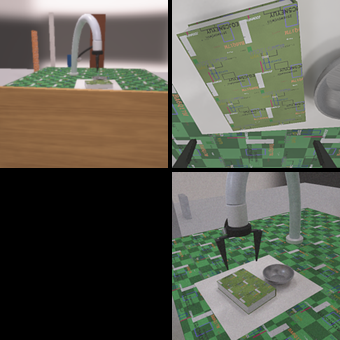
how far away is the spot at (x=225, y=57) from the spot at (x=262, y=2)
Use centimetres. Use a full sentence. The spot at (x=262, y=2) and the spot at (x=225, y=57) are 7.3 centimeters apart.
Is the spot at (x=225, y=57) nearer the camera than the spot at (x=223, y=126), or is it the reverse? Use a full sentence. Between the spot at (x=225, y=57) and the spot at (x=223, y=126), the one that comes first in depth is the spot at (x=225, y=57).
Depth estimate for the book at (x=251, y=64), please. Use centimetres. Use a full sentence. From where the picture was taken, the book at (x=251, y=64) is about 16.3 centimeters away.
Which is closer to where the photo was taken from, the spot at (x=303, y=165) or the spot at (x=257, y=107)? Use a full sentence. Checking the spot at (x=303, y=165) against the spot at (x=257, y=107), the one with less depth is the spot at (x=257, y=107).
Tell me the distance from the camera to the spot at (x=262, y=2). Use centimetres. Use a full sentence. Seen from the camera, the spot at (x=262, y=2) lies at a depth of 14.8 centimeters.
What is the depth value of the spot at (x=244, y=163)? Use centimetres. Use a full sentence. The distance between the lens and the spot at (x=244, y=163) is 41.2 centimeters.
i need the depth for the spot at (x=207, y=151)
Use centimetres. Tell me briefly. The depth of the spot at (x=207, y=151) is 36.7 centimeters.
